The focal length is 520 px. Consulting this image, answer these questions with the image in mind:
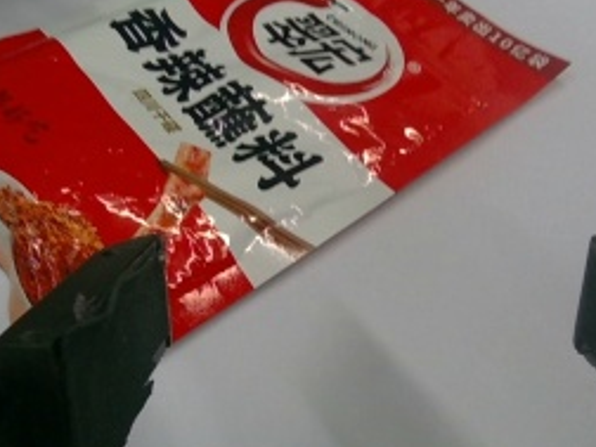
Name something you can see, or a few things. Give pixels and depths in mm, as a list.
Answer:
- packet (185, 128): 186 mm

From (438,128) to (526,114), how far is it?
0.139ft

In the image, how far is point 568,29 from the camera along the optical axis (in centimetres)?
23.3

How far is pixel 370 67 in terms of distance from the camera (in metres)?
0.207

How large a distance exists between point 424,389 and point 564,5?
0.203 m

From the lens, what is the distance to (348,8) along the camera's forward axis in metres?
0.231

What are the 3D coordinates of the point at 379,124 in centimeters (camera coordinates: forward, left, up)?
(19.2, -3.1, 3.7)

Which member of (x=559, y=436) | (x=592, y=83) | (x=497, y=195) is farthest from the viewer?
(x=592, y=83)

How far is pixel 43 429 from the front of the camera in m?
0.066

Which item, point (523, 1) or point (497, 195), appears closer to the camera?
point (497, 195)

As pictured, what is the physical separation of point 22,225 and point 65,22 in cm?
11.5

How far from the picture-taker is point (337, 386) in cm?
14.9

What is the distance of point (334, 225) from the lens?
0.171 meters

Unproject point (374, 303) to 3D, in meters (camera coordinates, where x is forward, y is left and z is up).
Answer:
(0.163, -0.025, -0.026)

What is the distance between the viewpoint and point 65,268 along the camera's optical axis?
15.1cm

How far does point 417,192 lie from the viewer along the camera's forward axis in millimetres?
185

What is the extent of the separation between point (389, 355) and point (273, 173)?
71 mm

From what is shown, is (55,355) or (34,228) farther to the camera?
(34,228)
